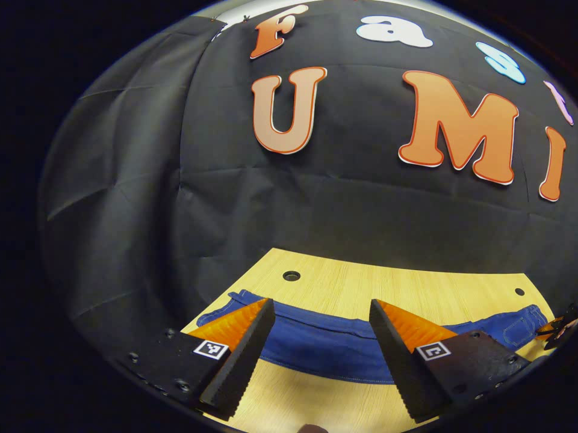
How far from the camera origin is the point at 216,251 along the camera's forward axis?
0.747 meters

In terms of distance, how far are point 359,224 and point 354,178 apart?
16.4cm

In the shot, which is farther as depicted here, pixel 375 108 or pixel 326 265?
pixel 326 265

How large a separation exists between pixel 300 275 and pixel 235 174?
0.428 metres

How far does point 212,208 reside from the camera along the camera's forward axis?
26.91 inches

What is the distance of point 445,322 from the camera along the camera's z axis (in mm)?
295

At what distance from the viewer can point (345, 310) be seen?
1.371ft

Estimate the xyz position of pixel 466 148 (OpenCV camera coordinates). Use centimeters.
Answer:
(42.6, -20.3, 29.4)

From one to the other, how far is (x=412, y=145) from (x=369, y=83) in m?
0.220

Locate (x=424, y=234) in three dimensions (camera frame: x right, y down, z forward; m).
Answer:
(0.403, 0.059, 0.471)

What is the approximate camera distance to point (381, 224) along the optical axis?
0.533 metres

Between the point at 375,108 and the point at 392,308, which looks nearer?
the point at 392,308

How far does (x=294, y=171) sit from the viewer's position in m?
0.560

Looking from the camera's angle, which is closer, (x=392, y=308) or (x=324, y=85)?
(x=392, y=308)

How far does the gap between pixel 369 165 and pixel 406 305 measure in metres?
0.456

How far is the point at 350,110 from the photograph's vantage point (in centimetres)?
41.4

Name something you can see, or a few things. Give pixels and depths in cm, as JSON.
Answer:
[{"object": "blue denim jeans", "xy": [324, 343], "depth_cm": 30.7}, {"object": "pale wood-grain counter", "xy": [420, 288], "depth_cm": 45.5}]

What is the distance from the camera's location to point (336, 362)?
256 mm
